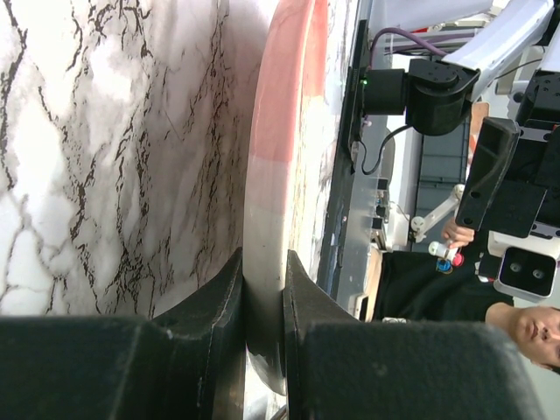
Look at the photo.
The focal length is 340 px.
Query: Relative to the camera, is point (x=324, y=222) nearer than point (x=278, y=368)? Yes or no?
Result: no
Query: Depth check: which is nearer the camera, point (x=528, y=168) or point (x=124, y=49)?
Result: point (x=124, y=49)
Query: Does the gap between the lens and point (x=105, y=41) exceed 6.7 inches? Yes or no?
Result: no
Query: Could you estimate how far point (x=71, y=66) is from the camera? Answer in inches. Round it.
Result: roughly 4 inches
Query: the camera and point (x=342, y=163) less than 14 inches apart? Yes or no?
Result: no
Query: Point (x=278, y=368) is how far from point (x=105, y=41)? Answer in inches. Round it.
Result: roughly 4 inches
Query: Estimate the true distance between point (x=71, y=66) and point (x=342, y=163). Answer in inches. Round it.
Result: roughly 16 inches
